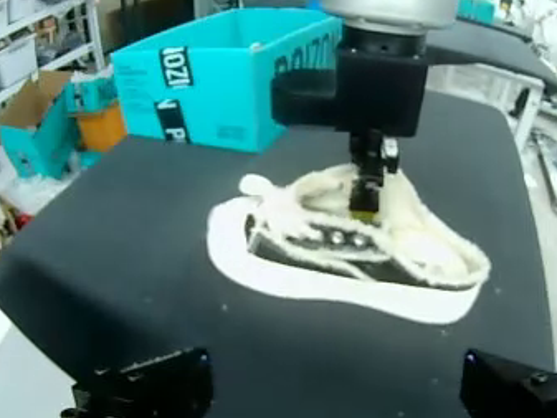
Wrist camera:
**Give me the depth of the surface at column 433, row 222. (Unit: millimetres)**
around 290 millimetres

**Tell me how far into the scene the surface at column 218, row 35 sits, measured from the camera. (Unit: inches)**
around 29 inches

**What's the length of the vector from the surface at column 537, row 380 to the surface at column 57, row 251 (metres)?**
around 0.48 metres

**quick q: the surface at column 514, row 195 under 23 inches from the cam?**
yes

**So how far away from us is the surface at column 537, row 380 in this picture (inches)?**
around 2 inches

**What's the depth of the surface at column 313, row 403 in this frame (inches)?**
around 9 inches

